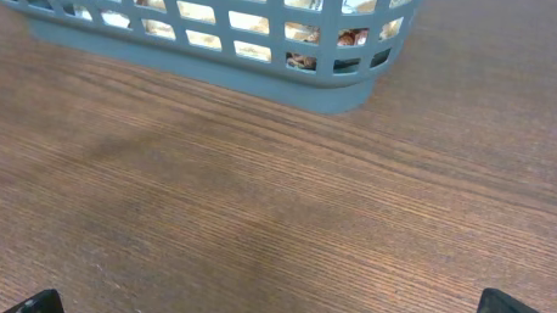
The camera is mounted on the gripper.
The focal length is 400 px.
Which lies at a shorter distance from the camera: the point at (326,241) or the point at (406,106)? The point at (326,241).
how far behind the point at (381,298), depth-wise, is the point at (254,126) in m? That's about 0.082 metres.
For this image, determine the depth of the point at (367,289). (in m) Approximately 0.215 metres.
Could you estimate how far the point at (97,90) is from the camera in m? 0.320 metres, roughly.
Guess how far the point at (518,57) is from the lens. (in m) Roughly 0.344 metres.
